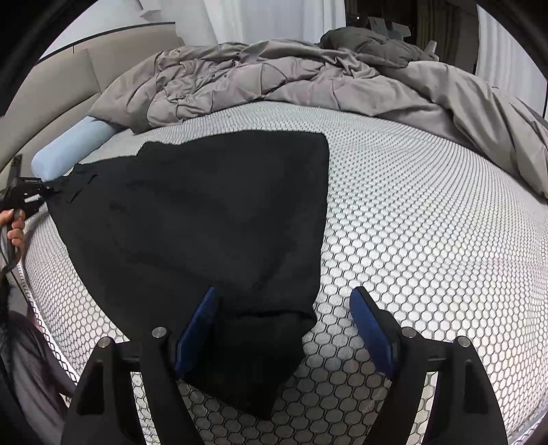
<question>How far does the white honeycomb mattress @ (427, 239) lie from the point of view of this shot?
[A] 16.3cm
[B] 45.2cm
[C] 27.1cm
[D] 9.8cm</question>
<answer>A</answer>
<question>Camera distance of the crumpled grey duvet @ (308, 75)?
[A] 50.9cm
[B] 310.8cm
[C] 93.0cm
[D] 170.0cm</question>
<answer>A</answer>
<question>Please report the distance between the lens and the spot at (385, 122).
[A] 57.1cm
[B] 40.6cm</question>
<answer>B</answer>
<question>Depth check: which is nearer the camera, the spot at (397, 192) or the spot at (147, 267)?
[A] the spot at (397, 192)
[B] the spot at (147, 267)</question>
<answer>B</answer>
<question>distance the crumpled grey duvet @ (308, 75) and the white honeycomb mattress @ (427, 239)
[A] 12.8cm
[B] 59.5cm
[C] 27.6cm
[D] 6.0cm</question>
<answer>B</answer>
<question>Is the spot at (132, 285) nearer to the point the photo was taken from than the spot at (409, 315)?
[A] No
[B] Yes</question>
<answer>A</answer>
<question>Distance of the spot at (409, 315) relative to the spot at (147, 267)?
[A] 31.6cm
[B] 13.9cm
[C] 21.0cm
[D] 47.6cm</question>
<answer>C</answer>
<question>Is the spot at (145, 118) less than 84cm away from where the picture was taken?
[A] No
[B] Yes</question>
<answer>B</answer>
